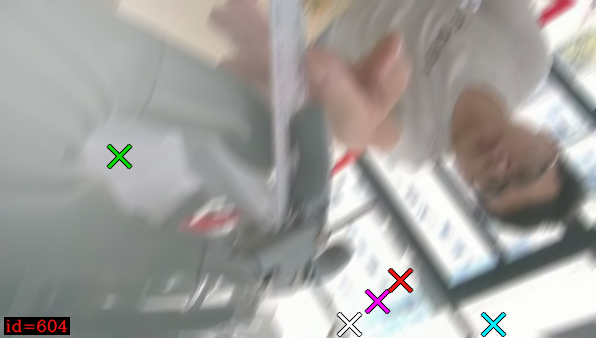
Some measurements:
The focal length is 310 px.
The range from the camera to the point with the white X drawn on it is 3.6 m.
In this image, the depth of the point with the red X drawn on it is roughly 3.4 m.
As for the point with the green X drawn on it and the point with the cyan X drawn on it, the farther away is the point with the cyan X drawn on it.
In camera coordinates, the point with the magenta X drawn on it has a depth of 3.5 m.
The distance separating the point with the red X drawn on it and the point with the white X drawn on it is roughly 0.9 m.
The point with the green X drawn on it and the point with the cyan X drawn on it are 3.5 m apart.
